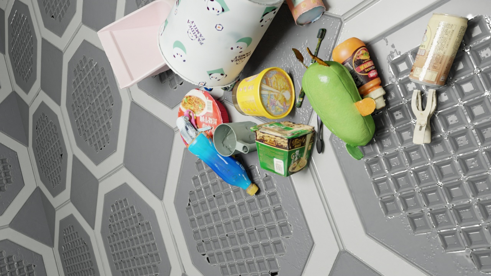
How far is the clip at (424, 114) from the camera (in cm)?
63.6
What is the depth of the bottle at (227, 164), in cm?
93.9
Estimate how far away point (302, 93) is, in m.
0.790
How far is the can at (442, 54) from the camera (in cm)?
60.0
